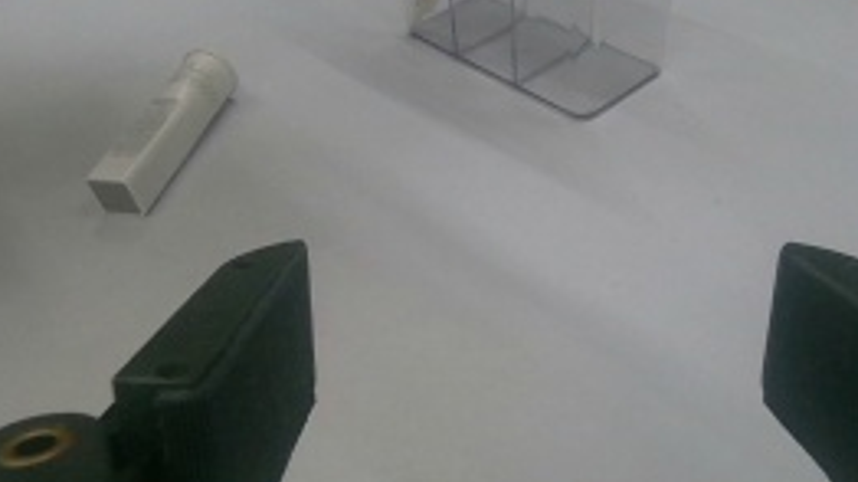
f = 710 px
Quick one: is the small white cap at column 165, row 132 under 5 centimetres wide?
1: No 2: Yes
2
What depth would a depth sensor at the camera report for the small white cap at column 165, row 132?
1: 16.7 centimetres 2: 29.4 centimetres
2
